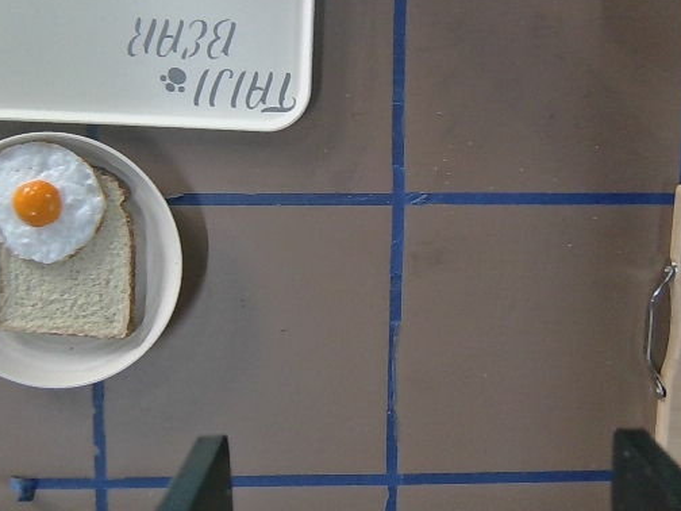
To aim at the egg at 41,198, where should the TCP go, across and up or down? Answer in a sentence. Lining the jaws up with the egg at 41,198 requires a translation of 0.249 metres to the left and 0.046 metres up.
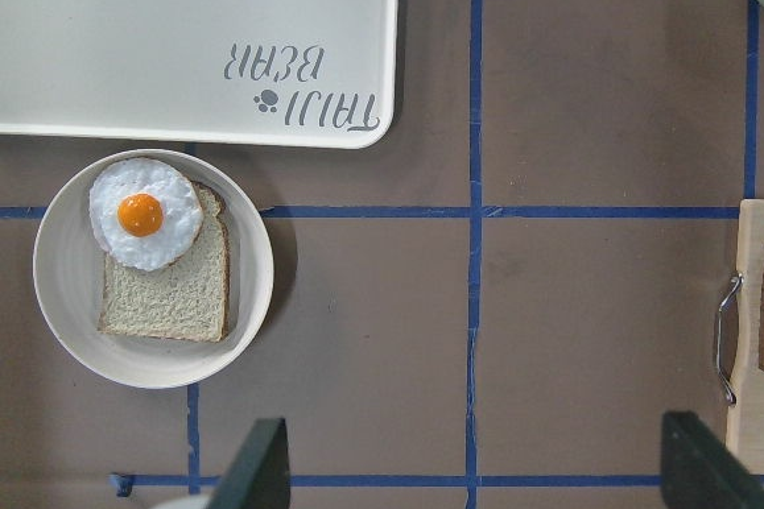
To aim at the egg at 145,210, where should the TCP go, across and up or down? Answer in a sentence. Lining the jaws up with the egg at 145,210 requires a translation of 0.237 metres to the left and 0.025 metres up.
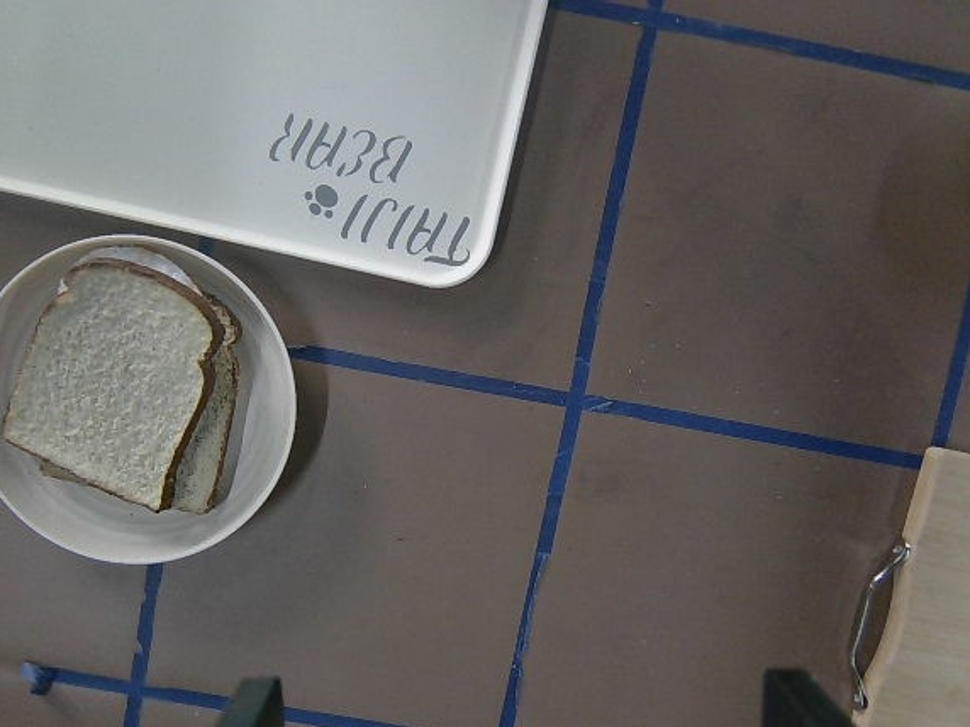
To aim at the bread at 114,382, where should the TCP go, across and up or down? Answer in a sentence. Lining the jaws up with the bread at 114,382 requires a translation of 0.213 metres to the left and 0.045 metres up.
